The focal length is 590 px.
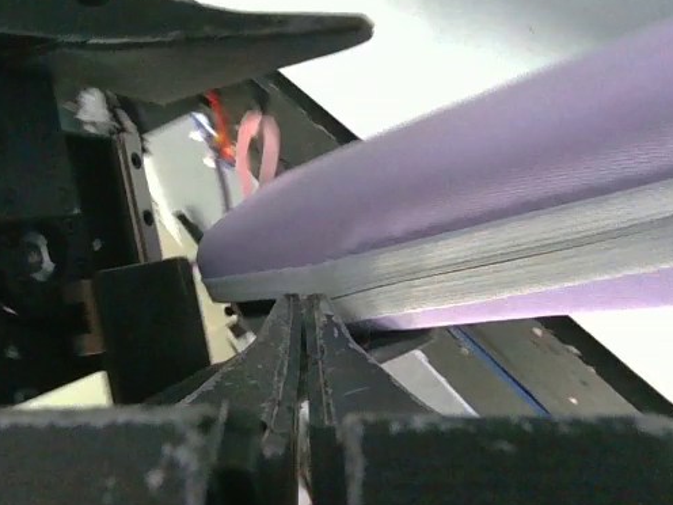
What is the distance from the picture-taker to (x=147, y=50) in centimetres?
14.7

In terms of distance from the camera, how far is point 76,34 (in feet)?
0.45

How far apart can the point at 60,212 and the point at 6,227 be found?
0.01 m

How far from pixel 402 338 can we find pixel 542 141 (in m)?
0.07

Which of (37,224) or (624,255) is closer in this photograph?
(624,255)

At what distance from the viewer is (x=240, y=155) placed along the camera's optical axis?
1.550ft

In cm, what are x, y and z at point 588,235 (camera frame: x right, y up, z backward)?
(4.9, 0.3, -11.7)

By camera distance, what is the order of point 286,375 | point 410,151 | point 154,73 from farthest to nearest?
point 154,73 > point 410,151 > point 286,375

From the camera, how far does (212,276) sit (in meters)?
0.18

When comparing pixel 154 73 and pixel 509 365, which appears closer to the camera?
pixel 154 73

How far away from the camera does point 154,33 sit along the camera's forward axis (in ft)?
0.48

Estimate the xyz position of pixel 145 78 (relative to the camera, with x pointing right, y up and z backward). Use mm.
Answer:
(-56, 51, -166)

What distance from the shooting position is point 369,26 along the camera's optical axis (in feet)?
0.57

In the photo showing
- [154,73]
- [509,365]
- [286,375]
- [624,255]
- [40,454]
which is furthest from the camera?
[509,365]

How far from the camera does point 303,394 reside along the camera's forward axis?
3.41 inches

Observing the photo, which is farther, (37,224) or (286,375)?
(37,224)

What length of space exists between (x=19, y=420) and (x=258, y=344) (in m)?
0.07

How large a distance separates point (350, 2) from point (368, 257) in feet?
0.55

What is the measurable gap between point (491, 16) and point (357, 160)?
9.1 centimetres

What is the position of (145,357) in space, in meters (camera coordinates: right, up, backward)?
(-0.057, -0.031, -0.173)

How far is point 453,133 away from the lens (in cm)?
13.8

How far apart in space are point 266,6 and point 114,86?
19.1 cm

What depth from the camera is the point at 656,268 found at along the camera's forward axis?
0.369ft
